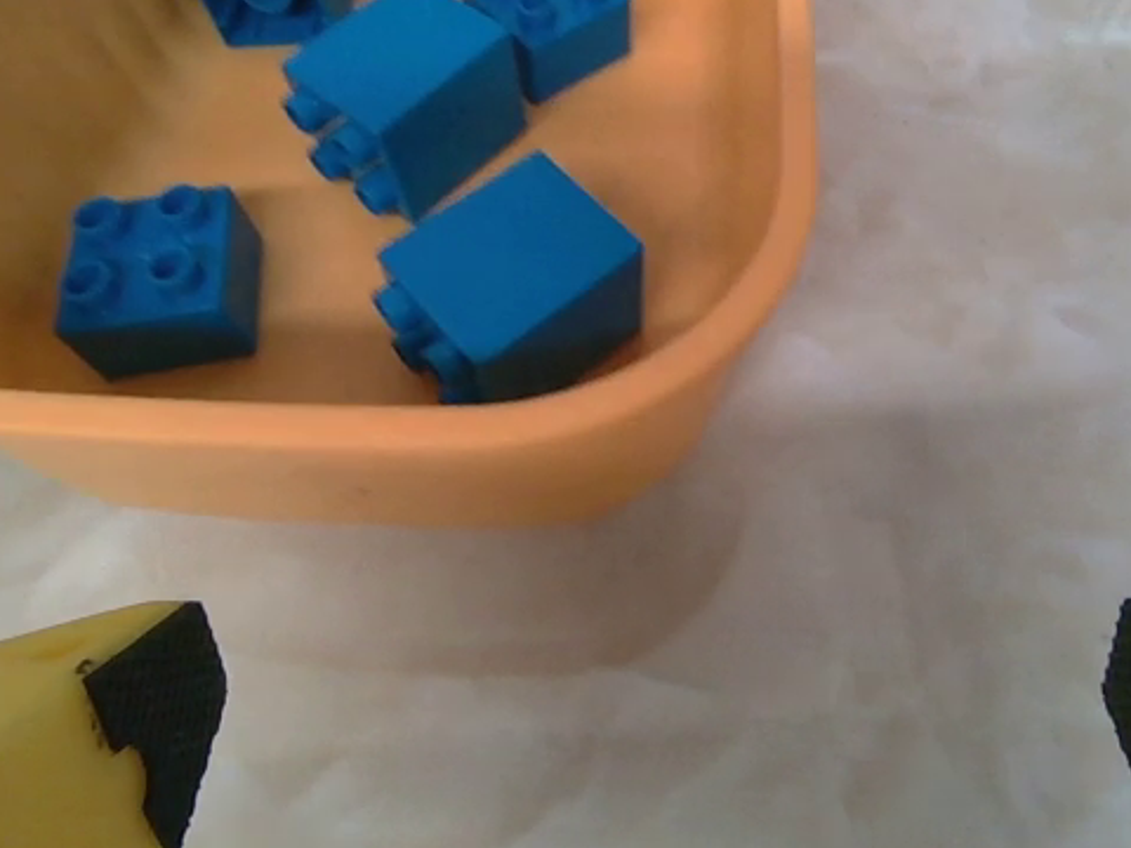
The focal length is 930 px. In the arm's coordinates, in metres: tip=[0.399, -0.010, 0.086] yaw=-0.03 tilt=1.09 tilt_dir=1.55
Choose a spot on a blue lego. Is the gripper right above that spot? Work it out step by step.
Blue lego: at (510, 295)
Where the gripper would land: (674, 779)
Offset right in the image ≈ -0.028 m
Offset up in the image ≈ 0.071 m
Image right, in the arm's axes = (cos(yaw), sin(yaw)) = (cos(-0.03), sin(-0.03)) = (1.000, -0.030)
Image up, in the arm's axes = (-sin(yaw), cos(yaw)) = (0.030, 1.000)
Move = offset right × image right + offset up × image up = -0.028 × (1.000, -0.030) + 0.071 × (0.030, 1.000) = (-0.026, 0.072) m
Goal = tip + move = (0.399, -0.010) + (-0.026, 0.072) = (0.373, 0.062) m
Distance to move = √((-0.026)² + 0.072²) = 0.077 m
Lined up (within 0.02 m)? 0.077 ≥ 0.02, so no
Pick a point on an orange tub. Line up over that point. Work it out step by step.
Orange tub: at (76, 76)
Where the gripper would land: (674, 779)
Offset right in the image ≈ -0.132 m
Offset up in the image ≈ 0.136 m
Image right, in the arm's axes = (cos(yaw), sin(yaw)) = (cos(-0.03), sin(-0.03)) = (1.000, -0.030)
Image up, in the arm's axes = (-sin(yaw), cos(yaw)) = (0.030, 1.000)
Move = offset right × image right + offset up × image up = -0.132 × (1.000, -0.030) + 0.136 × (0.030, 1.000) = (-0.128, 0.140) m
Goal = tip + move = (0.399, -0.010) + (-0.128, 0.140) = (0.271, 0.130) m
Distance to move = √((-0.128)² + 0.140²) = 0.190 m
Lined up before moving (within 0.02 m)? 0.190 ≥ 0.02, so no
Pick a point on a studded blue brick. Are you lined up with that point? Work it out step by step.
Studded blue brick: at (561, 8)
Where the gripper would land: (674, 779)
Offset right in the image ≈ -0.026 m
Offset up in the image ≈ 0.166 m
Image right, in the arm's axes = (cos(yaw), sin(yaw)) = (cos(-0.03), sin(-0.03)) = (1.000, -0.030)
Image up, in the arm's axes = (-sin(yaw), cos(yaw)) = (0.030, 1.000)
Move = offset right × image right + offset up × image up = -0.026 × (1.000, -0.030) + 0.166 × (0.030, 1.000) = (-0.021, 0.167) m
Goal = tip + move = (0.399, -0.010) + (-0.021, 0.167) = (0.378, 0.157) m
Distance to move = √((-0.021)² + 0.167²) = 0.168 m
Lined up (within 0.02 m)? 0.168 ≥ 0.02, so no
